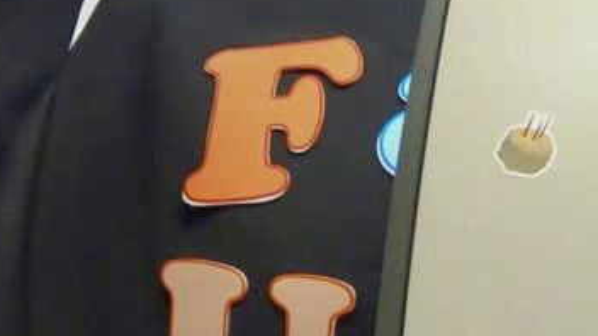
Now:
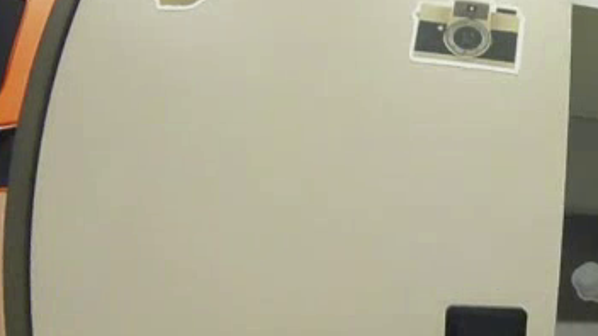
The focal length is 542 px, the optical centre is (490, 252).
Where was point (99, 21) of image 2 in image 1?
[450, 176]
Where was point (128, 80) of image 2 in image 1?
[487, 230]
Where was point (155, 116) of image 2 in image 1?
[515, 261]
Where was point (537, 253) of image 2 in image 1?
out of view
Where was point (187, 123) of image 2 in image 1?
[543, 268]
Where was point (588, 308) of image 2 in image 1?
out of view
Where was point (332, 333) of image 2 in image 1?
out of view
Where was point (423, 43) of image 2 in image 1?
out of view
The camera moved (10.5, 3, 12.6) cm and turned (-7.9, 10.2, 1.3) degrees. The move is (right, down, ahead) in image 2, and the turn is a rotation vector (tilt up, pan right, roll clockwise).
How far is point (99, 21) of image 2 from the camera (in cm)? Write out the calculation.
In image 1: (450, 176)
Lens distortion: too large to triangulate
Depth ≈ 19.4 cm
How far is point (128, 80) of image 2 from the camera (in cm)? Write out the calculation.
In image 1: (487, 230)
Lens distortion: too large to triangulate
Depth ≈ 19.8 cm
